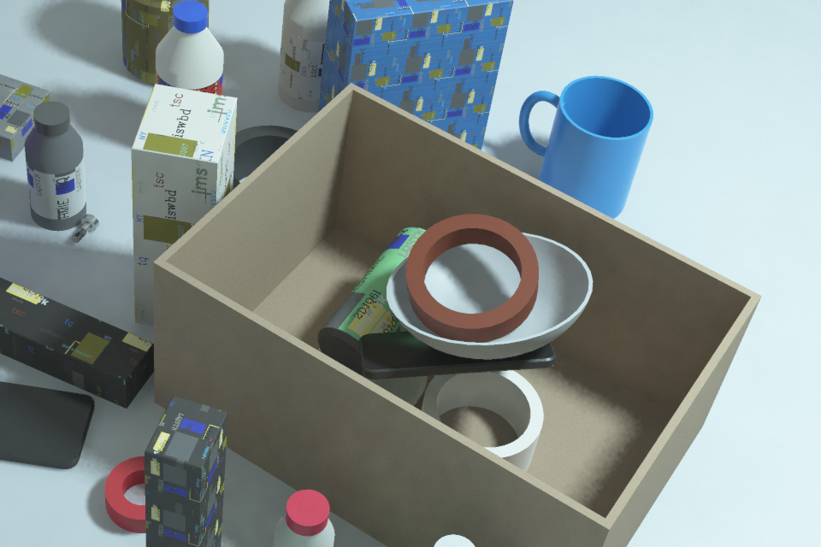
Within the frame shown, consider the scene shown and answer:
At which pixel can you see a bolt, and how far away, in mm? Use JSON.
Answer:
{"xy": [85, 226], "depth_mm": 1317}

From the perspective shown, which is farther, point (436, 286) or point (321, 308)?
point (321, 308)

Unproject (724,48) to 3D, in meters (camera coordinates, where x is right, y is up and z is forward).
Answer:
(0.342, 0.245, 1.621)

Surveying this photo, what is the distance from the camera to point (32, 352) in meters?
1.205

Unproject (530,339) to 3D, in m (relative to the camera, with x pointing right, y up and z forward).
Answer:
(0.087, -0.048, 1.077)

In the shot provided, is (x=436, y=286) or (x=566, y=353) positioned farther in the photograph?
(x=566, y=353)

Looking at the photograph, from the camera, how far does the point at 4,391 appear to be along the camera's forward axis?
119.2cm

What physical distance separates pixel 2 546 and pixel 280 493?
0.213 metres

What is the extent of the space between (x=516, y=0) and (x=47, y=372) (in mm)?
699

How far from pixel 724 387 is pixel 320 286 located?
365mm

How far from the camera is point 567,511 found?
994mm

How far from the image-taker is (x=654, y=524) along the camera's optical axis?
3.915ft

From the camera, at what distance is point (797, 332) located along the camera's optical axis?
4.436 ft

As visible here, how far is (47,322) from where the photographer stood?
1207 millimetres

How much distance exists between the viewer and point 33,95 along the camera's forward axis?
139.5 centimetres

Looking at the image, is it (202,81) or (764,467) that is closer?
(764,467)

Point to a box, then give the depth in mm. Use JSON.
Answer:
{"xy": [176, 175], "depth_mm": 1131}

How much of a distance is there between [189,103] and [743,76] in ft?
2.261

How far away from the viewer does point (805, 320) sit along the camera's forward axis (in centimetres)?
136.4
